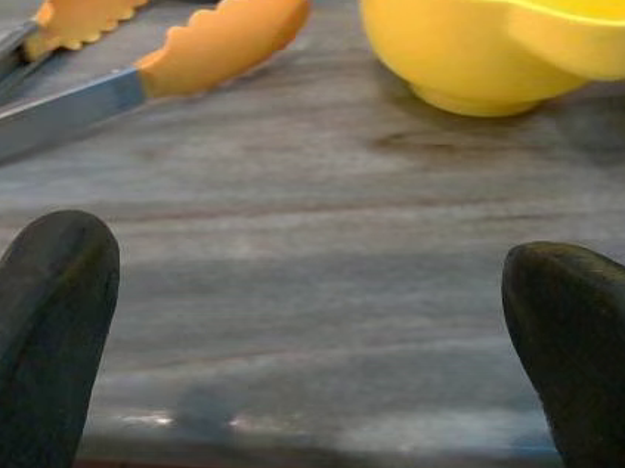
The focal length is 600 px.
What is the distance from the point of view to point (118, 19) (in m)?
0.294

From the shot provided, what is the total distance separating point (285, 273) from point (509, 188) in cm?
8.5

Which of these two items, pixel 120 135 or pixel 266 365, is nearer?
pixel 266 365

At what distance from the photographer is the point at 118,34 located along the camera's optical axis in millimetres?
285

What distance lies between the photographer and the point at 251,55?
0.249 metres

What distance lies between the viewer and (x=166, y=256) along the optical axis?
18.5cm

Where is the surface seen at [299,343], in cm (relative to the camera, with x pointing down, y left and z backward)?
(2.9, 0.4, -16.4)

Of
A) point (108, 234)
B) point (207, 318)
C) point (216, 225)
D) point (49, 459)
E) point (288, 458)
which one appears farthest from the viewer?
point (216, 225)

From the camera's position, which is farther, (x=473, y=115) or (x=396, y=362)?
(x=473, y=115)

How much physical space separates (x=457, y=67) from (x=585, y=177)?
0.059 meters

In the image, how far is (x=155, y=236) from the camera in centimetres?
19.1

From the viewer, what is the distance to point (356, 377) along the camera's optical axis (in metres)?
0.157

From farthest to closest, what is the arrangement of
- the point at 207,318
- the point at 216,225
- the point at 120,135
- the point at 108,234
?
the point at 120,135 > the point at 216,225 > the point at 207,318 > the point at 108,234

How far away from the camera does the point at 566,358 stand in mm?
86

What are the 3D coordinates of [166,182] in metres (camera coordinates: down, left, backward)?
(-0.019, 0.052, -0.210)

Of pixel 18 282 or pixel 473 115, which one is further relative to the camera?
pixel 473 115

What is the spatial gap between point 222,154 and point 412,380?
111 millimetres

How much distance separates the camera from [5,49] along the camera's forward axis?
24.4cm

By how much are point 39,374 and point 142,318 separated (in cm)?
10.3

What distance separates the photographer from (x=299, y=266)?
183 mm

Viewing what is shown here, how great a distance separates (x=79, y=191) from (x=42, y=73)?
8.5cm

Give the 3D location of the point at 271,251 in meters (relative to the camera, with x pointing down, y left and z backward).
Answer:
(0.005, 0.013, -0.188)
